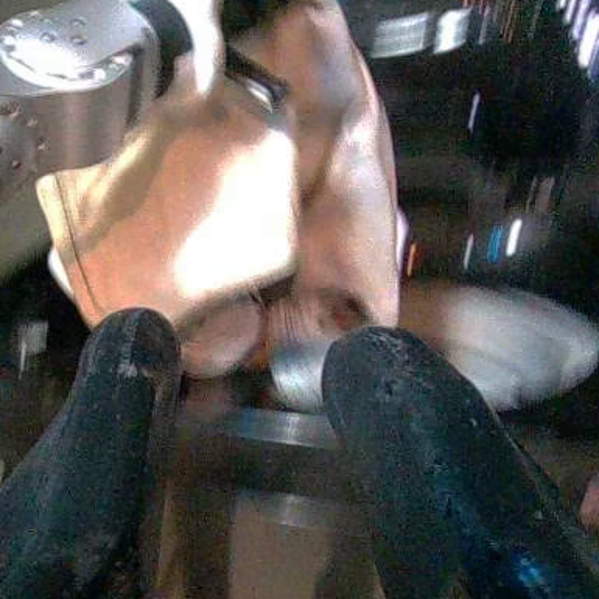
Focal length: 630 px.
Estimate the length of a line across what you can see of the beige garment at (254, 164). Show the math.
True span ≈ 20.2 cm
Endpoints: (51, 228), (386, 123)
Apparent span = √((386 - 51)² + (228 - 123)²) = 351 px
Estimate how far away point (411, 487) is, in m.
0.07
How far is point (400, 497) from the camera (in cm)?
7.1
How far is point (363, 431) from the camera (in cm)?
8.3
